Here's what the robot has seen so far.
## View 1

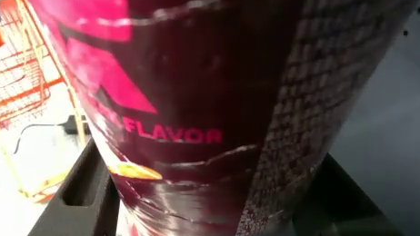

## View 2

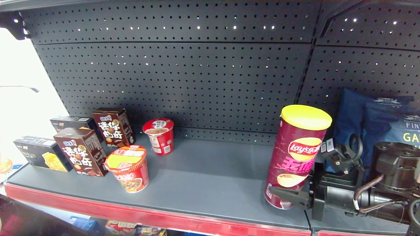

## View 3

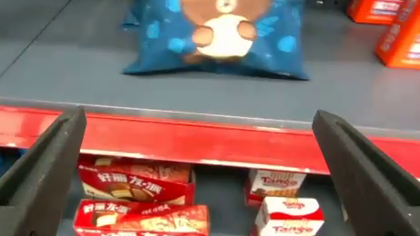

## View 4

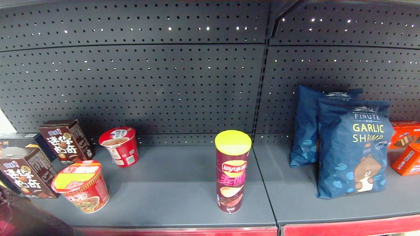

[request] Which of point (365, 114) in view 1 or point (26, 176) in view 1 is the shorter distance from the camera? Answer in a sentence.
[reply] Point (365, 114) in view 1 is the nearer one.
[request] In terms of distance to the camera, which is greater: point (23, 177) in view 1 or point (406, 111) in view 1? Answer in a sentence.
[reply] Point (23, 177) in view 1 sits farther back.
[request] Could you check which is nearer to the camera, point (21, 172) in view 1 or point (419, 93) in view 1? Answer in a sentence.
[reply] Point (419, 93) in view 1 is nearer the lens.
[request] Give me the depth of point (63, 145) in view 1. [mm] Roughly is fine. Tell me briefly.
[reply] Roughly 1272 millimeters.
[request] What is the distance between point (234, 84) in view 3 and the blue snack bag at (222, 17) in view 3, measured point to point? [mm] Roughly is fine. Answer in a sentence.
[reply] I'd say 72 millimeters.
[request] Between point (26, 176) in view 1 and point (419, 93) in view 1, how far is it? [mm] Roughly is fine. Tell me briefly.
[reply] Approximately 1353 millimeters.
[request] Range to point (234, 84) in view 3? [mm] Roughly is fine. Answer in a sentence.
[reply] I'd estimate 326 millimeters.
